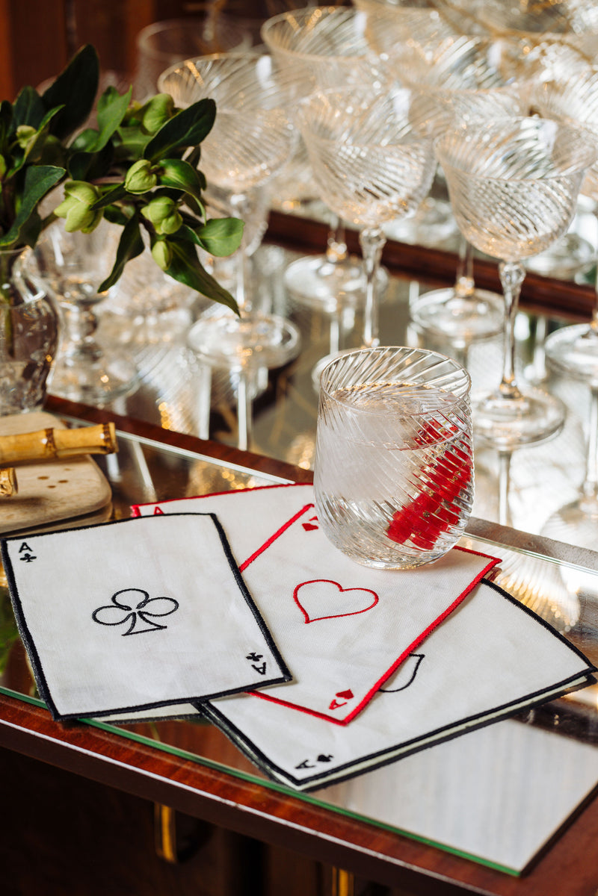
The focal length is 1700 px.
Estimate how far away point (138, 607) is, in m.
0.787
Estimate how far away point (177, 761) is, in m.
0.722
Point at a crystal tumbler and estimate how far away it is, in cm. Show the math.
Pixel: (395, 456)
Edge pixels: (392, 567), (395, 349)
Apparent size = √((395 − 392)² + (567 − 349)²) = 218 px
Actual size ≈ 10.2 cm
Distance from the camera = focal length × actual size / apparent size = 1700 × 10.2 / 218 = 79.5 cm
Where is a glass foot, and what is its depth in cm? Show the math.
Pixel: (244, 340)
Edge pixels: (187, 337), (300, 342)
Apparent size = √((300 − 187)² + (342 − 337)²) = 113 px
Actual size ≈ 7.1 cm
Distance from the camera = focal length × actual size / apparent size = 1700 × 7.1 / 113 = 106.8 cm
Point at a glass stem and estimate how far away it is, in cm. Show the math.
Pixel: (511, 310)
Edge pixels: (507, 398), (511, 261)
Apparent size = √((511 − 507)² + (398 − 261)²) = 137 px
Actual size ≈ 7.7 cm
Distance from the camera = focal length × actual size / apparent size = 1700 × 7.7 / 137 = 95.5 cm
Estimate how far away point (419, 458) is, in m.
0.787
